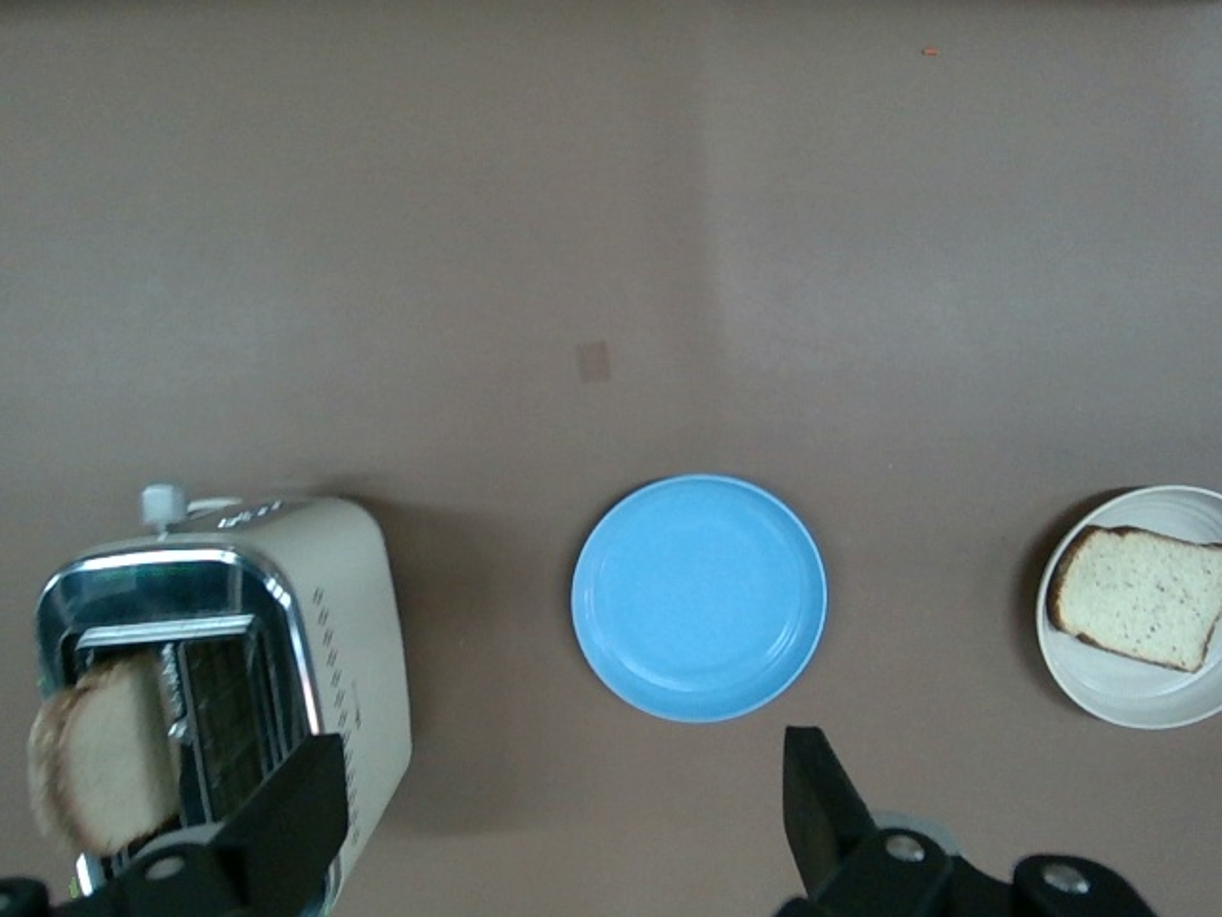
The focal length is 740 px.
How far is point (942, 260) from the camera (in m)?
0.569
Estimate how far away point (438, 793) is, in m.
0.619
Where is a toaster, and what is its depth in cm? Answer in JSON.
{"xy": [260, 600], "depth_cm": 41.2}
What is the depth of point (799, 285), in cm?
57.1
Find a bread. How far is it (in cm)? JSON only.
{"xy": [1135, 593], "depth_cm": 58.0}
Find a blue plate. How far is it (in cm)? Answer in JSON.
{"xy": [697, 577], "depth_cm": 59.2}
